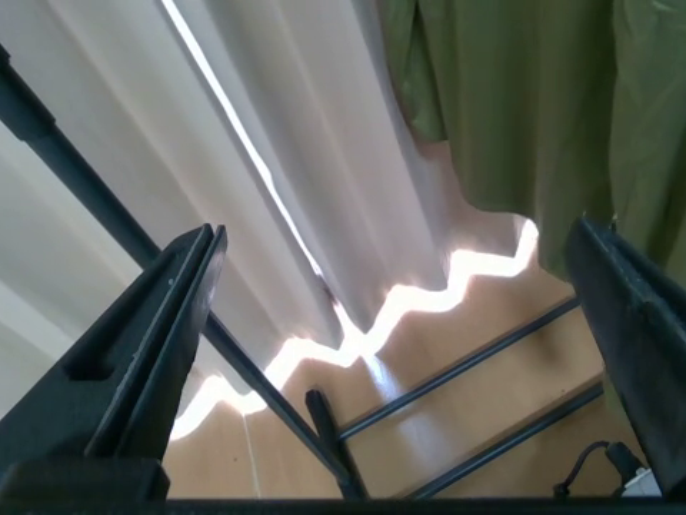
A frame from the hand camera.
point (x=283, y=358) z-depth (m): 0.897
point (x=263, y=276) observed depth (m): 0.727
point (x=348, y=402) distance from point (x=283, y=358) (m): 0.149
lens-to-point (x=418, y=364) distance (m): 0.894
nearer item, point (x=512, y=441) vs point (x=348, y=402): point (x=512, y=441)
point (x=216, y=401) distance from lens (m): 0.964
depth to point (x=177, y=87) (m): 0.511
